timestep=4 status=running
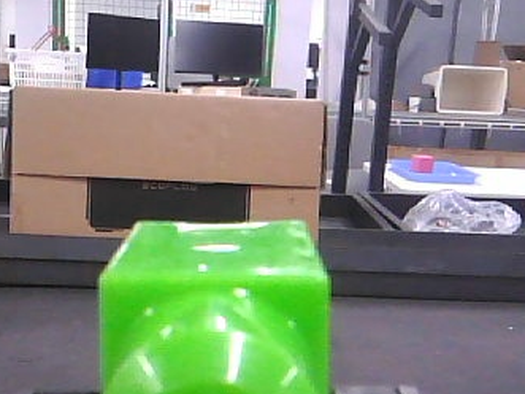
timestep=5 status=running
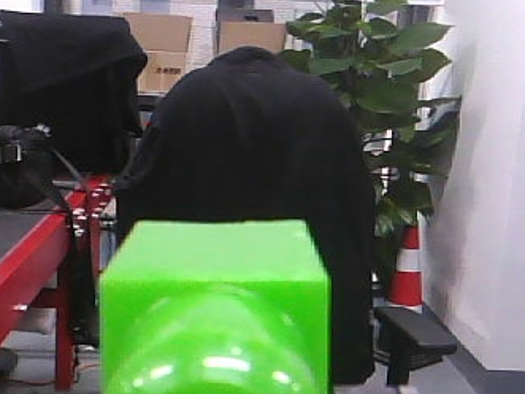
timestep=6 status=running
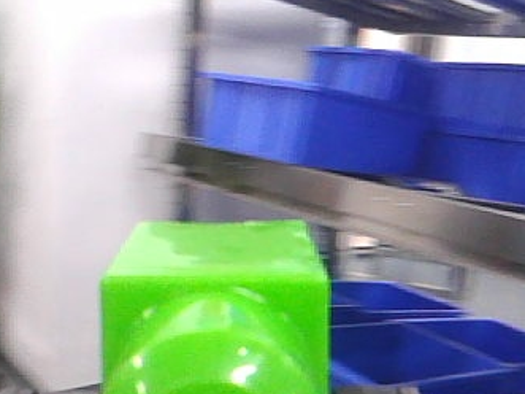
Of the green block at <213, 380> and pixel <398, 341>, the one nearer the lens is the green block at <213, 380>.
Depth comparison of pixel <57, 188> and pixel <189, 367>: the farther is pixel <57, 188>.
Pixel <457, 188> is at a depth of 76.2 inches.
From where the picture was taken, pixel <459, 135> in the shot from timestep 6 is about 78.5 inches away.
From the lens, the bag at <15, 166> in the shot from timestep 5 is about 65.5 inches away.
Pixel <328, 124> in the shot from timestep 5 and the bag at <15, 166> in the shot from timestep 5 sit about 26.8 inches from each other.
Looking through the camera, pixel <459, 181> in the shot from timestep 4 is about 95.4 inches away.
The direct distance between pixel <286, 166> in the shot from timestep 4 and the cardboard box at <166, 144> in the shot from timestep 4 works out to 6.9 inches.
